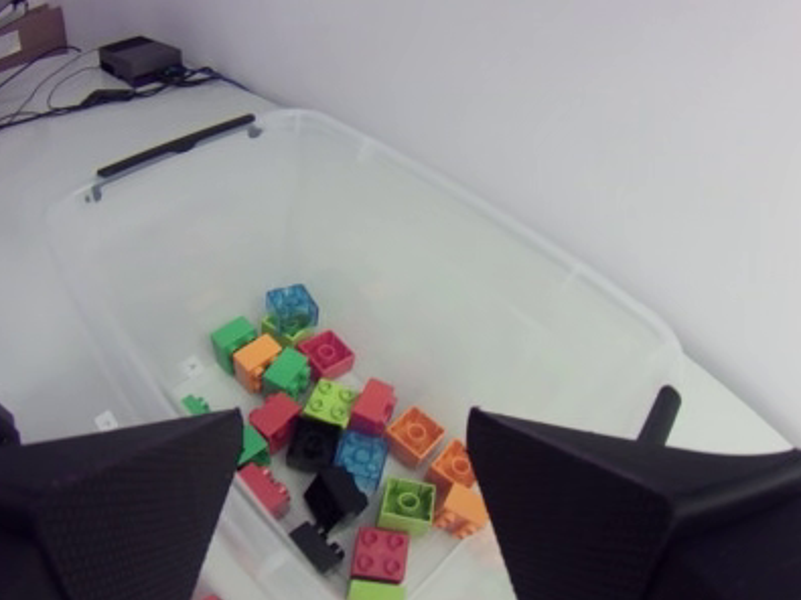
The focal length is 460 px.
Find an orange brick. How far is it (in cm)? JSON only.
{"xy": [412, 434], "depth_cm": 31.1}
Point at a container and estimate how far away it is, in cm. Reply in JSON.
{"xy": [475, 317], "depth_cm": 25.6}
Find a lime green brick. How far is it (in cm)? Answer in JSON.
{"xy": [408, 495], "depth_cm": 27.0}
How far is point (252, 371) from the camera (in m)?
0.319
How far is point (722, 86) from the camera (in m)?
0.284
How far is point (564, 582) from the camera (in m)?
0.062
